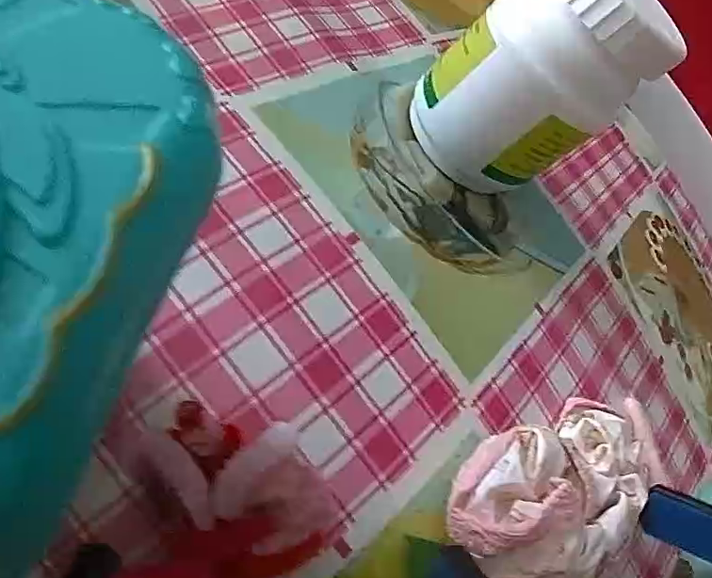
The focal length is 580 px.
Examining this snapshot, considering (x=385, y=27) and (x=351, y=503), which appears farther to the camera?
(x=385, y=27)

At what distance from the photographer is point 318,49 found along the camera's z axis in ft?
0.696

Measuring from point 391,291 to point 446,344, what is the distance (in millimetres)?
24

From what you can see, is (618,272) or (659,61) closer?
(659,61)

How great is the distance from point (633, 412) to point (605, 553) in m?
0.063

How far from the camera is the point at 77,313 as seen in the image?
0.149ft

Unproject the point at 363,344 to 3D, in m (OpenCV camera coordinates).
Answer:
(0.002, 0.016, 0.163)

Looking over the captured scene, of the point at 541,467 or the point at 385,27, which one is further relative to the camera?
the point at 385,27

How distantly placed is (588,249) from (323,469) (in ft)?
0.576

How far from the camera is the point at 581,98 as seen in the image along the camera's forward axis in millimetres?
173

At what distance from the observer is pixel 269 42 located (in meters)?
0.200

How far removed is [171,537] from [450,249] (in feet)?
0.438

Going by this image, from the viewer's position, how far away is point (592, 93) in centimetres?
17.1

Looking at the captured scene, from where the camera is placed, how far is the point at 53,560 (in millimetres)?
100

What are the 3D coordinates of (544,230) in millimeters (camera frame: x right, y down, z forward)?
(82, -28, 242)

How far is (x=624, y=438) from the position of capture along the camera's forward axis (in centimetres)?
18.0

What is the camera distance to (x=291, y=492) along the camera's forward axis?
111mm

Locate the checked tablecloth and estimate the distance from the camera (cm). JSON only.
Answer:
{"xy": [273, 41], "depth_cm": 20.1}
